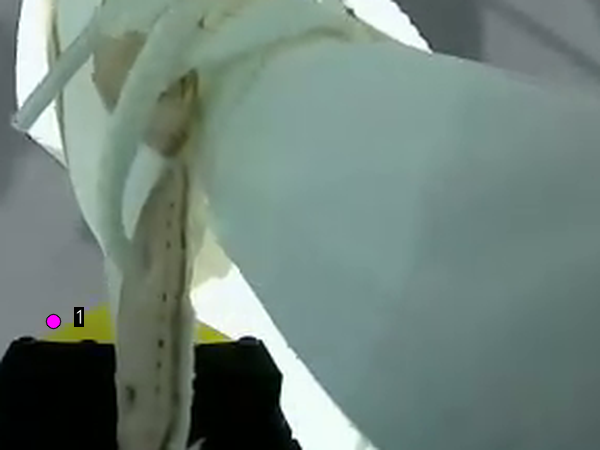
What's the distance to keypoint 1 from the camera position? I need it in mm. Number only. 248
